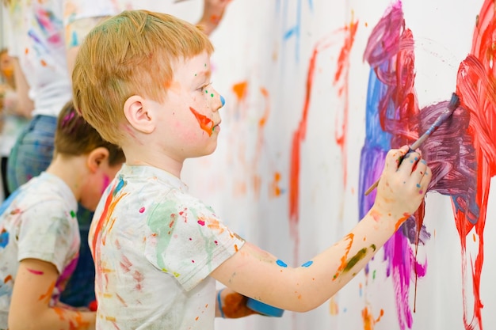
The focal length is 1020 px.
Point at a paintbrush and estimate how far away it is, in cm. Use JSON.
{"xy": [428, 132], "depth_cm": 133.5}
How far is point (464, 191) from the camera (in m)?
1.31
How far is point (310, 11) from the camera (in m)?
1.65
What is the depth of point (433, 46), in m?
1.36
